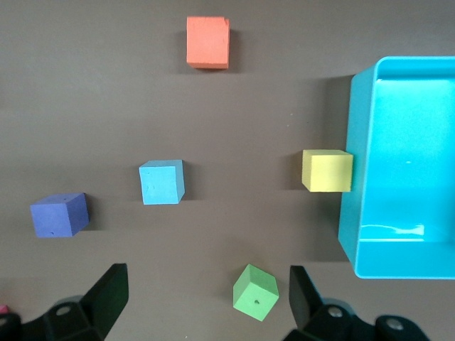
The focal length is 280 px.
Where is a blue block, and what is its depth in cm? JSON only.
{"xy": [59, 214], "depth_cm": 45.5}
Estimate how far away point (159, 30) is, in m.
0.444
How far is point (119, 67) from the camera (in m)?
0.458
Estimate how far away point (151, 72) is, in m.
0.459
